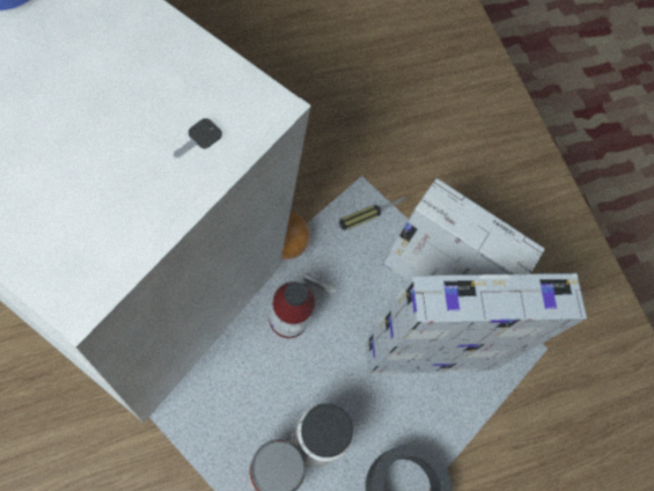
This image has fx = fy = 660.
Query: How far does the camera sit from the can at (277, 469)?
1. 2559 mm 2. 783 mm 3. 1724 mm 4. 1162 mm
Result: 2
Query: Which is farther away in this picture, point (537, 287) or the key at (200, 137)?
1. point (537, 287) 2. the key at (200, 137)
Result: 1
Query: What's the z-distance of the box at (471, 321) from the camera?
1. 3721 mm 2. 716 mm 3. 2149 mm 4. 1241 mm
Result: 2
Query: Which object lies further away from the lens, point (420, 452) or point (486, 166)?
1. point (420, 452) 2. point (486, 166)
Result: 2
